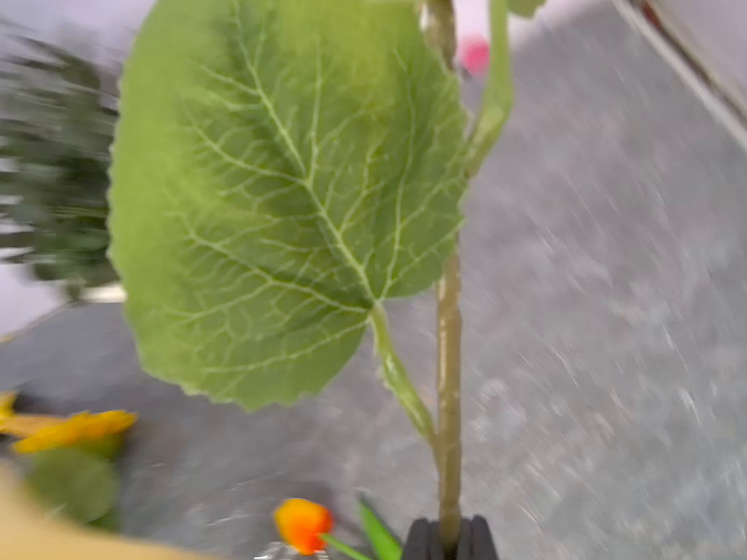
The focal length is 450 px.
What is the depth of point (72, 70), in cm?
28.7
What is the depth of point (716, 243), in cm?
33.6
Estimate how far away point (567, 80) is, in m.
0.445
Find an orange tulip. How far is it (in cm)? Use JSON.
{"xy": [303, 523], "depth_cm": 32.9}
